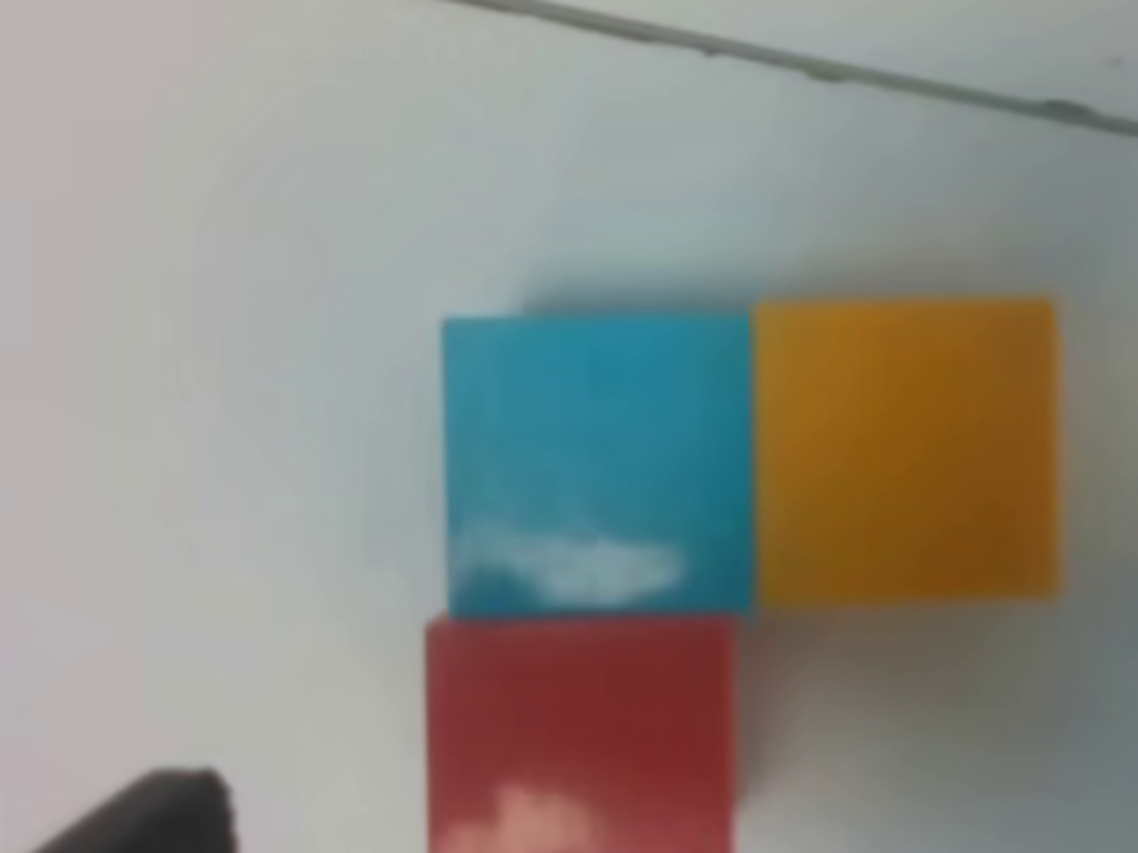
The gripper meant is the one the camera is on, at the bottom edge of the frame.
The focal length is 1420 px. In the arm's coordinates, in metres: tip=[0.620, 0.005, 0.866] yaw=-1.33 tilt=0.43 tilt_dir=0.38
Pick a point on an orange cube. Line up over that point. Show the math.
Orange cube: at (910, 452)
Going straight down, the gripper lands at: (785, 669)
Gap right in the picture ≈ 0.016 m
Gap up in the picture ≈ 0.032 m
Picture right, in the arm's axes = (cos(yaw), sin(yaw)) = (cos(-1.33), sin(-1.33)) = (0.238, -0.971)
Picture up, in the arm's axes = (-sin(yaw), cos(yaw)) = (0.971, 0.238)
Move = gap right · picture right + gap up · picture up = 0.016 · (0.238, -0.971) + 0.032 · (0.971, 0.238) = (0.035, -0.008) m
Target = tip + move = (0.620, 0.005) + (0.035, -0.008) = (0.655, -0.003) m
Length of the move = √(0.035² + (-0.008)²) = 0.036 m
Lined up before the move (within 0.02 m)? 0.036 ≥ 0.02, so no
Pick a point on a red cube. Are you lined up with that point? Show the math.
Red cube: at (580, 765)
Going straight down, the gripper lands at: (785, 669)
Gap right in the picture ≈ -0.025 m
Gap up in the picture ≈ -0.007 m
Picture right, in the arm's axes = (cos(yaw), sin(yaw)) = (cos(-1.33), sin(-1.33)) = (0.238, -0.971)
Picture up, in the arm's axes = (-sin(yaw), cos(yaw)) = (0.971, 0.238)
Move = gap right · picture right + gap up · picture up = -0.025 · (0.238, -0.971) + (-0.007) · (0.971, 0.238) = (-0.013, 0.023) m
Target = tip + move = (0.620, 0.005) + (-0.013, 0.023) = (0.607, 0.028) m
Length of the move = √((-0.013)² + 0.023²) = 0.026 m
Lined up (within 0.02 m)? 0.026 ≥ 0.02, so no
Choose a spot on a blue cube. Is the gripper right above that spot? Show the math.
Blue cube: at (601, 466)
Going straight down, the gripper lands at: (785, 669)
Gap right in the picture ≈ -0.023 m
Gap up in the picture ≈ 0.030 m
Picture right, in the arm's axes = (cos(yaw), sin(yaw)) = (cos(-1.33), sin(-1.33)) = (0.238, -0.971)
Picture up, in the arm's axes = (-sin(yaw), cos(yaw)) = (0.971, 0.238)
Move = gap right · picture right + gap up · picture up = -0.023 · (0.238, -0.971) + 0.030 · (0.971, 0.238) = (0.024, 0.029) m
Target = tip + move = (0.620, 0.005) + (0.024, 0.029) = (0.644, 0.034) m
Length of the move = √(0.024² + 0.029²) = 0.038 m
Lined up (within 0.02 m)? 0.038 ≥ 0.02, so no
